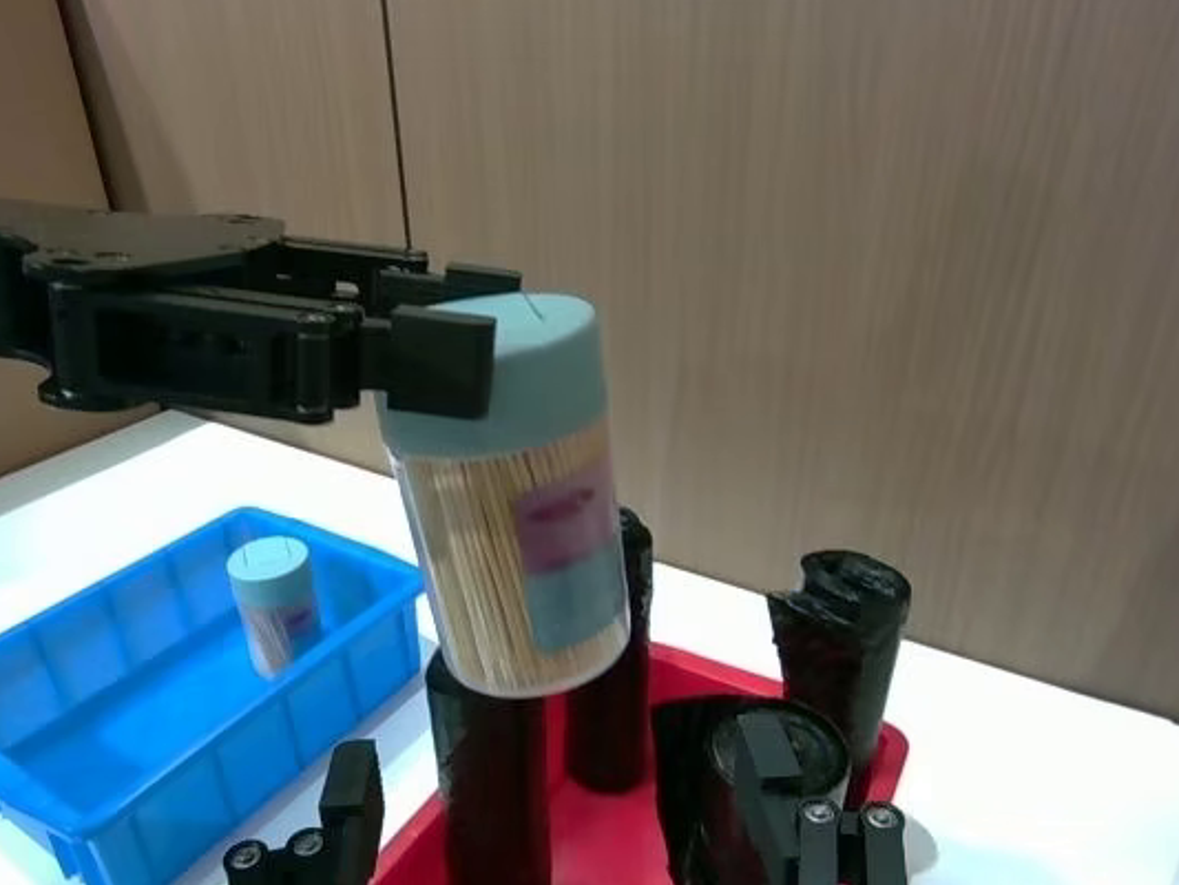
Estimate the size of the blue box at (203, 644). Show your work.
Physical size: about 24.9 cm
Edge pixels: (4, 813), (334, 535)
Size in the image = sqrt((334 - 4)^2 + (813 - 535)^2) = 431 px
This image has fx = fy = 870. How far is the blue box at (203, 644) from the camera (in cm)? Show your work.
Distance from the camera = focal length * physical size / size in the image = 870 * 24.9 / 431 = 50.3 cm
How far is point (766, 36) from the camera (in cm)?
48.4
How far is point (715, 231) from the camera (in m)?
0.547
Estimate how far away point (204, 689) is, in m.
0.558
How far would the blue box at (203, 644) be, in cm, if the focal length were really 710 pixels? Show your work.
Distance from the camera = focal length * physical size / size in the image = 710 * 24.9 / 431 = 41.0 cm
